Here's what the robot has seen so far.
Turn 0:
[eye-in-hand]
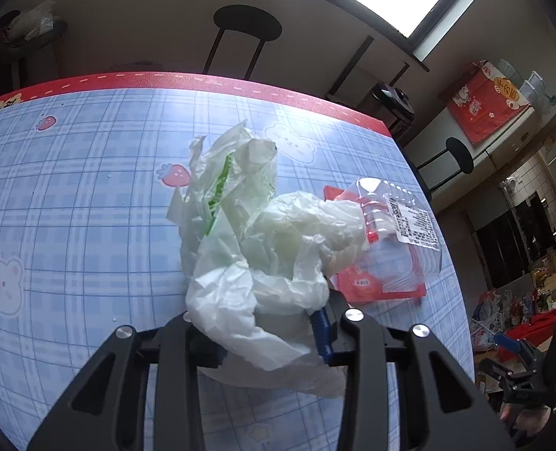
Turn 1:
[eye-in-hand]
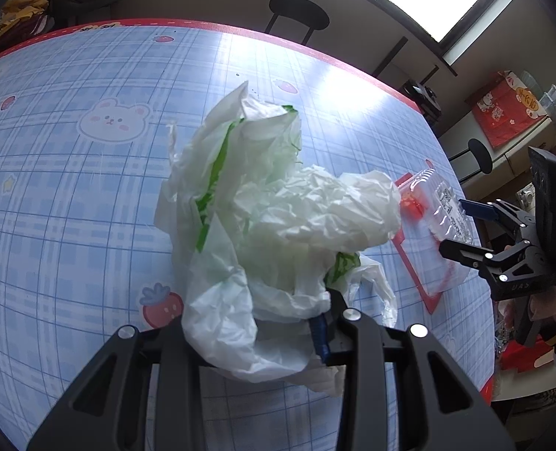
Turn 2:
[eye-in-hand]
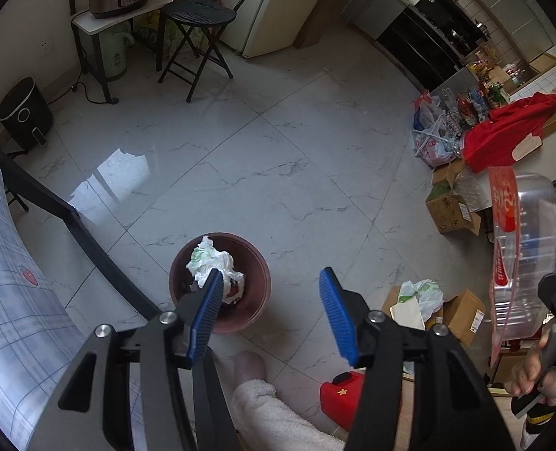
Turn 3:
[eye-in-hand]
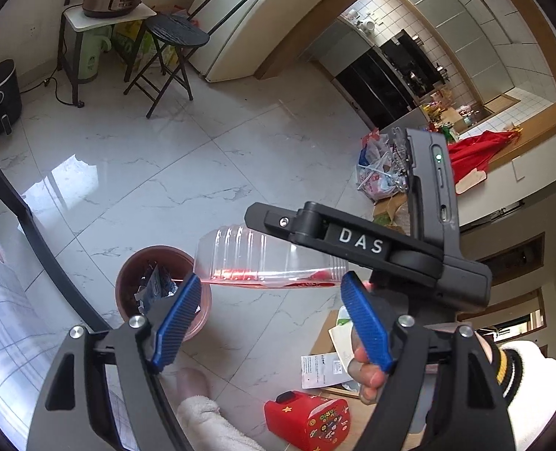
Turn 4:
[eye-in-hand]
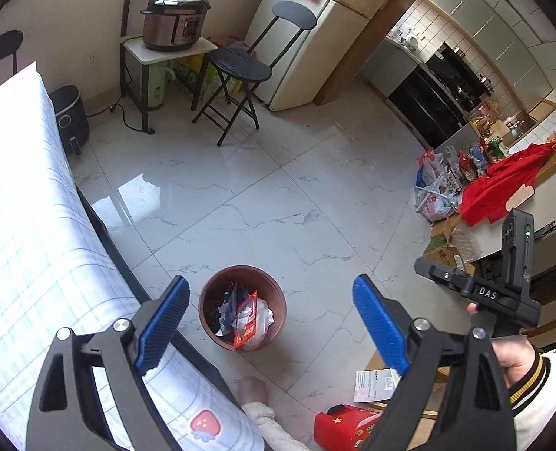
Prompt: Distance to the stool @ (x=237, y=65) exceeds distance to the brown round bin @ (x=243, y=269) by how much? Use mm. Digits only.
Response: 132

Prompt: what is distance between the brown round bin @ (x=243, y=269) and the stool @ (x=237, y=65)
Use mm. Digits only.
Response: 831

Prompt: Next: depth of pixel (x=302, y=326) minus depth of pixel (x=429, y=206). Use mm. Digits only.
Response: -684

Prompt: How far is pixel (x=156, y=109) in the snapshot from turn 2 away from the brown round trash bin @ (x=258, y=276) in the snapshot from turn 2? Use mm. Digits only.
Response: 851

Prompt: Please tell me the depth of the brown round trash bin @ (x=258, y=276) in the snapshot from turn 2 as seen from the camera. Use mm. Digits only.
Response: 623

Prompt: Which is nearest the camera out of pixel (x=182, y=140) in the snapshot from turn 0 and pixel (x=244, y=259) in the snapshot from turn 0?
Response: pixel (x=244, y=259) in the snapshot from turn 0

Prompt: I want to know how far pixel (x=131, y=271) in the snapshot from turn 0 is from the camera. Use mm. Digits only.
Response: 128

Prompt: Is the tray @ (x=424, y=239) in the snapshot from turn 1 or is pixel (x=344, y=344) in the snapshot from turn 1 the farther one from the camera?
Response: tray @ (x=424, y=239) in the snapshot from turn 1

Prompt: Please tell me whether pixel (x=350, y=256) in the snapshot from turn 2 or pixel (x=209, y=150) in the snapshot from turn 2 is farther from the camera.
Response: pixel (x=350, y=256) in the snapshot from turn 2

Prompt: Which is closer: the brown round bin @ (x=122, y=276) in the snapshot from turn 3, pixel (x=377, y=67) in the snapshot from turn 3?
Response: brown round bin @ (x=122, y=276) in the snapshot from turn 3

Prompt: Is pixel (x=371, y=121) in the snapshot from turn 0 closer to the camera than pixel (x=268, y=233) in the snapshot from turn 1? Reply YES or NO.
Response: NO.

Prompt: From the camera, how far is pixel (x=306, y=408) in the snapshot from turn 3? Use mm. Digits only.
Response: 686

